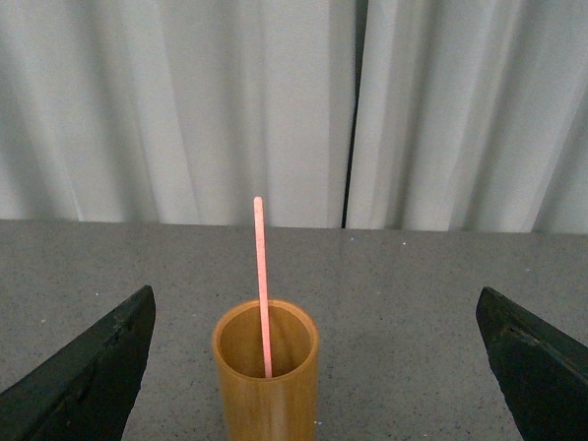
TCP line-up move for the holder @ <270, 407> (inches; count right and down as positive) ... [-0.5, +7.1]
the holder @ <270, 407> forward distance from tips along the approach axis (inches) ... 3.4
